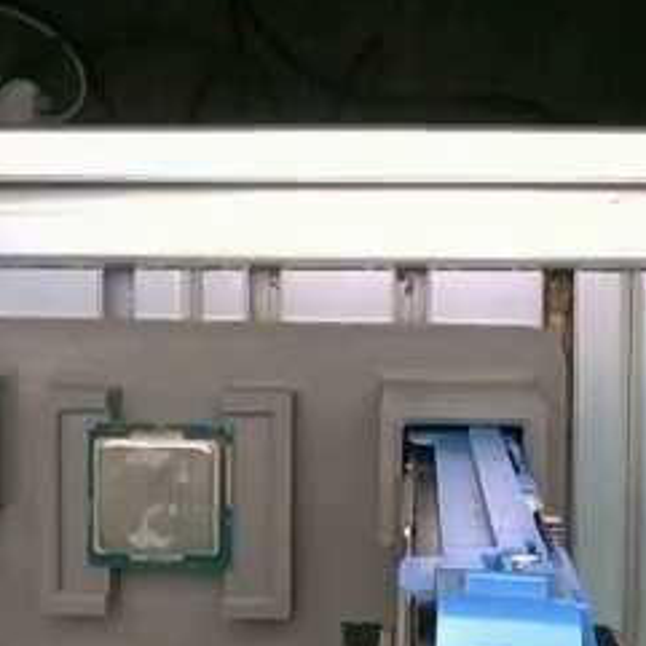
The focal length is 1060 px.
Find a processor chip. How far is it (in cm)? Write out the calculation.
Pixel: (162, 513)
Edges: (160, 427), (160, 564)
Size in the image = 564 − 427 = 137 px
Physical size ≈ 3.5 cm
Distance from the camera = focal length × physical size / size in the image = 1060 × 3.5 / 137 = 27.1 cm
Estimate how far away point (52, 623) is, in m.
0.283
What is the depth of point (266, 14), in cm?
111.1
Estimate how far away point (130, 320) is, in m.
0.281
